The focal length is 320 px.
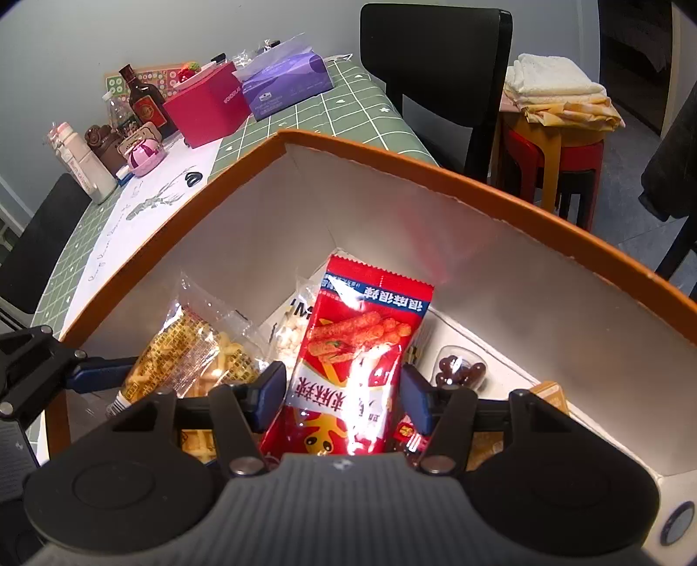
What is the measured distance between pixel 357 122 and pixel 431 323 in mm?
304

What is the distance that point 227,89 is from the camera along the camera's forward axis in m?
0.486

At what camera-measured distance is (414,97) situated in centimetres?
49.7

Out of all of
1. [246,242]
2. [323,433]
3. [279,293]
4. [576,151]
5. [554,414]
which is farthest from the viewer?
[576,151]

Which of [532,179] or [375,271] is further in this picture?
[532,179]

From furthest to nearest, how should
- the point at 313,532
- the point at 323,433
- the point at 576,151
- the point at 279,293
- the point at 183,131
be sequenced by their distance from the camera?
the point at 576,151 > the point at 183,131 > the point at 279,293 > the point at 323,433 > the point at 313,532

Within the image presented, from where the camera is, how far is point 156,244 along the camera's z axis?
15.9cm

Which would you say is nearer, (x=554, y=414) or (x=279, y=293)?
(x=554, y=414)

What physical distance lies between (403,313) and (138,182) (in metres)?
0.687

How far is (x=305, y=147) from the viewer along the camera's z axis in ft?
0.550

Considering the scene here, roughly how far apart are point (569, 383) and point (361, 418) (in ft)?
0.348

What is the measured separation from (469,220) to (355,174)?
0.064m

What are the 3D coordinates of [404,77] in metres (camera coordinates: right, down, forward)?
(0.105, -0.379, 0.478)

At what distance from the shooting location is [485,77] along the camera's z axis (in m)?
0.296

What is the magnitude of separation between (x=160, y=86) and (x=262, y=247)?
80.5 centimetres

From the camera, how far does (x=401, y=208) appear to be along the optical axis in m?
0.146

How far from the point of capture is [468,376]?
157mm

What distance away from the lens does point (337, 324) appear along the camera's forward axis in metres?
0.161

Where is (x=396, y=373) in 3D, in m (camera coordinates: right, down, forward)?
(0.023, 0.036, 0.140)

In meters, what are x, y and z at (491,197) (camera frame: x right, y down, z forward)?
(0.049, -0.032, 0.098)

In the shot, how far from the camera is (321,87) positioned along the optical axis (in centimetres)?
49.1

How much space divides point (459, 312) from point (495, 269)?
0.062 m

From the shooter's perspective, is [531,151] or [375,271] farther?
[531,151]
